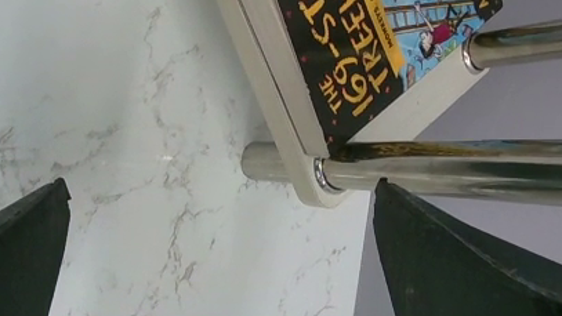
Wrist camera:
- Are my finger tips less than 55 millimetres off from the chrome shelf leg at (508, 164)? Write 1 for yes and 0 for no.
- 0
